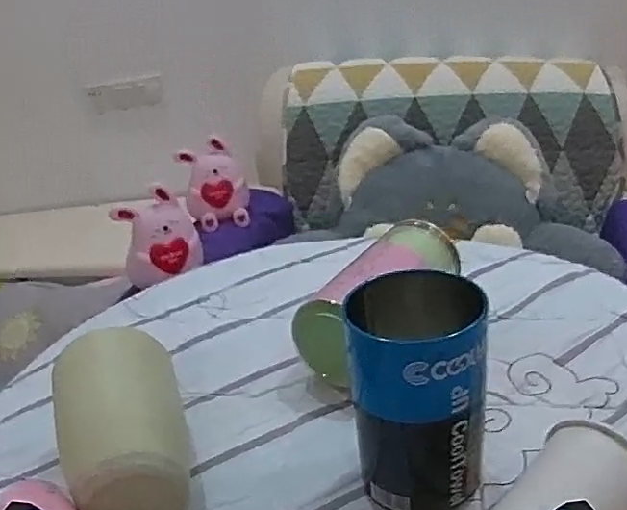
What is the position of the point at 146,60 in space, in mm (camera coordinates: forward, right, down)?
(1358, -399, -484)

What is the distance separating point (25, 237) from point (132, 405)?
135.7 centimetres

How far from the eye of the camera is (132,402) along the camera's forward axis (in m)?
0.285

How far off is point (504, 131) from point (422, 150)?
0.484ft

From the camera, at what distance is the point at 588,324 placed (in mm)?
397

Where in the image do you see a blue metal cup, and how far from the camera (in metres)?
[419,393], 0.236 metres

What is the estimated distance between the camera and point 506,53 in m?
1.149

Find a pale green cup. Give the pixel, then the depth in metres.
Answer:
[121,431], 0.267 metres

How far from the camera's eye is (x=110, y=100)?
4.687 feet

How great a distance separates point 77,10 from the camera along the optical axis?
4.365 ft

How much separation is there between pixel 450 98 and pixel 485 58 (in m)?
0.162

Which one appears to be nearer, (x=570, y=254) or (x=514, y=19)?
(x=570, y=254)

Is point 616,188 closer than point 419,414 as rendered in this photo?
No

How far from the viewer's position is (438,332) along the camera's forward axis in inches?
10.97

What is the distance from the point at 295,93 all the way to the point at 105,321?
2.597 ft

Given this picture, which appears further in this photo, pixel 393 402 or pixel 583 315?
pixel 583 315

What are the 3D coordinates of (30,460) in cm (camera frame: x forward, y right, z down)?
(33.2, -18.2, 12.7)

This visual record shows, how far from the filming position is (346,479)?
301 mm

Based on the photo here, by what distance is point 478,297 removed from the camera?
0.255m
